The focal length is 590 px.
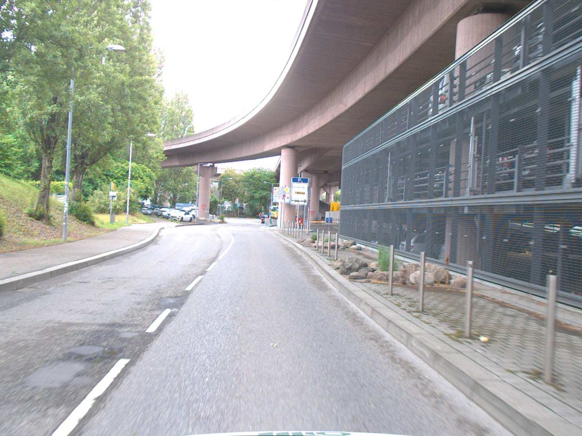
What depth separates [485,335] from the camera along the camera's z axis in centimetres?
733

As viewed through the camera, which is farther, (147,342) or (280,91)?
(280,91)

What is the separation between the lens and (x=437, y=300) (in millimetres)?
10659

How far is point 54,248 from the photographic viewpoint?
2084cm

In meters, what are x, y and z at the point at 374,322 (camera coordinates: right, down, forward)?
(1.26, 1.51, 8.98)

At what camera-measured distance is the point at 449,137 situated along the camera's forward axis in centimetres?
1800

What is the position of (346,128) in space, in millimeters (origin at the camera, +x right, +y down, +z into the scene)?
(4757, -7300, 50405)

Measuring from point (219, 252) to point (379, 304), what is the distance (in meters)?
15.9

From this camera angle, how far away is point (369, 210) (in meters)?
29.6

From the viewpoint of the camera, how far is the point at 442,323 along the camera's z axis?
807cm

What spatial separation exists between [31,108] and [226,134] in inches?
2044

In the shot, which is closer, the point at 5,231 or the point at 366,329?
the point at 366,329

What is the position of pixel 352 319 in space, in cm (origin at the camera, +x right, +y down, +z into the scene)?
(95, 151, 912)

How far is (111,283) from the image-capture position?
42.1 ft

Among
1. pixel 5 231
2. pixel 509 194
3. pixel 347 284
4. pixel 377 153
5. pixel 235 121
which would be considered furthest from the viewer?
pixel 235 121

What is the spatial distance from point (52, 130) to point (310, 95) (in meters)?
24.7

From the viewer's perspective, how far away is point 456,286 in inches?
536

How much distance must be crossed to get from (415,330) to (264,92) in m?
51.1

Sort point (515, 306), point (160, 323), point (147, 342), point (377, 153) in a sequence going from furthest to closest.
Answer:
point (377, 153) → point (515, 306) → point (160, 323) → point (147, 342)

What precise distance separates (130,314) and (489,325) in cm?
533

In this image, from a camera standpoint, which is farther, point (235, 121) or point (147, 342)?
point (235, 121)

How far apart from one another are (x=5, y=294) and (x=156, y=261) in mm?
8758

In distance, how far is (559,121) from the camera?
11.5 metres
